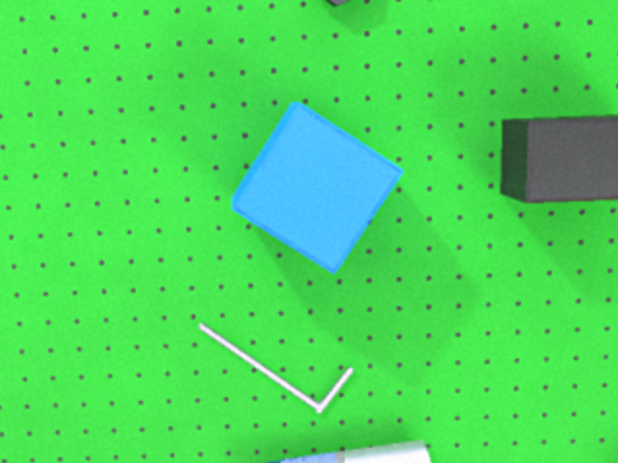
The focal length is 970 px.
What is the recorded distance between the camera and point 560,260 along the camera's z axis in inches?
15.44

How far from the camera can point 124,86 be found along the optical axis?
0.369m

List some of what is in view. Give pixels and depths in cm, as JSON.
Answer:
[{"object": "block", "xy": [314, 186], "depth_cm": 33.8}, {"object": "hex key", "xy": [276, 376], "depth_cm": 38.7}]

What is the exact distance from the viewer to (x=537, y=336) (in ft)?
1.298

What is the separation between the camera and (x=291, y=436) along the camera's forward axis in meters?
0.394
